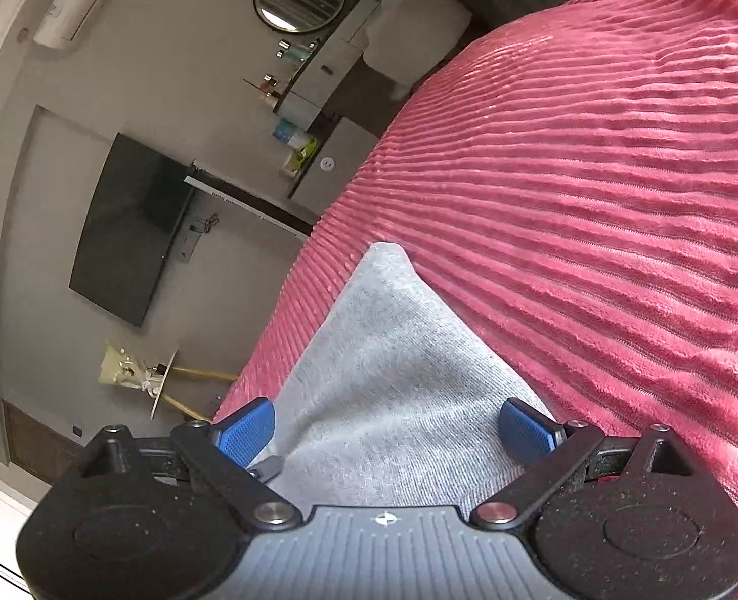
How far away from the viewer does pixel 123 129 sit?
1908 millimetres

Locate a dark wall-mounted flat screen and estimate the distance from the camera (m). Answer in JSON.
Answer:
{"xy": [128, 229], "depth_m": 2.194}

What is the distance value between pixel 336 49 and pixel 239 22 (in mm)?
819

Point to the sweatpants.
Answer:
(381, 376)

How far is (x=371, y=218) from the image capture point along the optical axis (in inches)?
20.65

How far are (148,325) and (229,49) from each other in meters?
2.05

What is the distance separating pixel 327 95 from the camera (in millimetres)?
1663

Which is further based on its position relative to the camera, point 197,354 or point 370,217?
point 197,354

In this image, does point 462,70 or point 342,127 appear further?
point 342,127

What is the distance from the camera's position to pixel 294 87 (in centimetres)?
162.3

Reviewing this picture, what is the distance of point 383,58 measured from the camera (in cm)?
144.9

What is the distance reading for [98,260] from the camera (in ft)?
7.27

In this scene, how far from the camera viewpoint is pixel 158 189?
212.9 cm

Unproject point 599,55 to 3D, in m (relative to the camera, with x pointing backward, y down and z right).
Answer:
(-0.227, -0.215, 0.190)

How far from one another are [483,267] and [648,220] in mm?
122

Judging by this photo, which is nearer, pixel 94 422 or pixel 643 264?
pixel 643 264

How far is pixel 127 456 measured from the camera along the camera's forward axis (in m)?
0.07

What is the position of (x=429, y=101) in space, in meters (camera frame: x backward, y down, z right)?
(-0.565, -0.334, 0.096)

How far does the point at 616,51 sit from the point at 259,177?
2260mm
